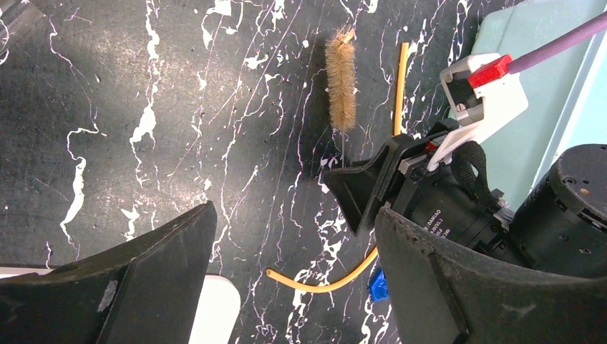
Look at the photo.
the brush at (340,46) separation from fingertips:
183 mm
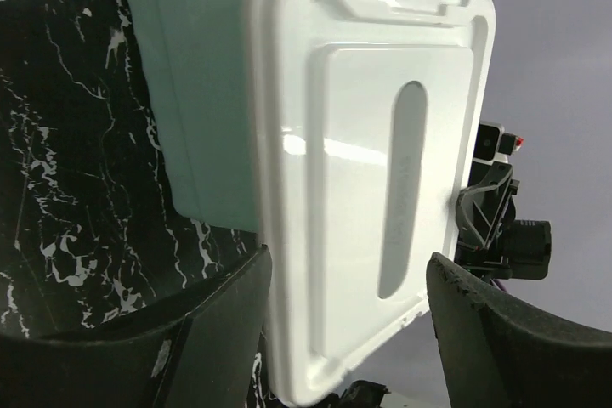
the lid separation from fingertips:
108 mm
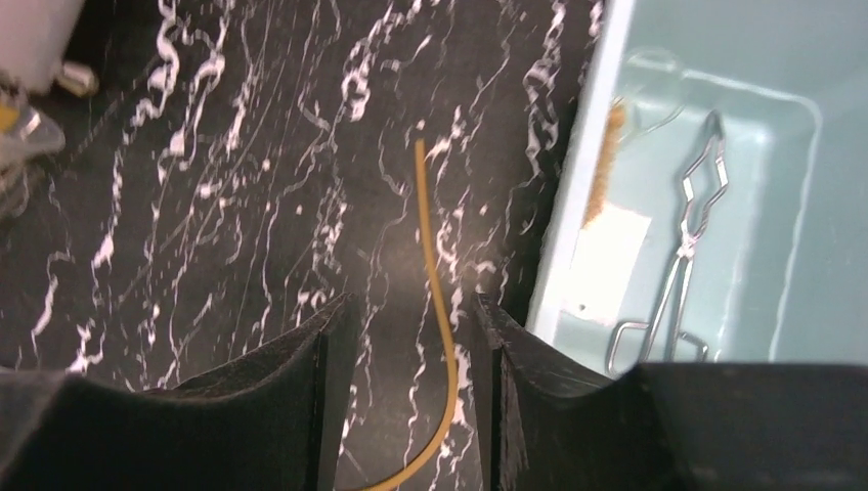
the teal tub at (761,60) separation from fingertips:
341 mm
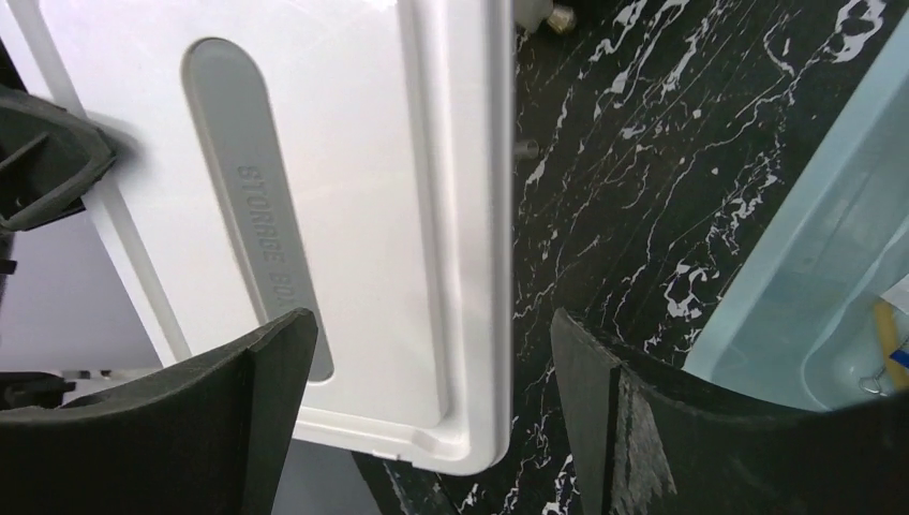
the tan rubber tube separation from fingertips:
267 mm
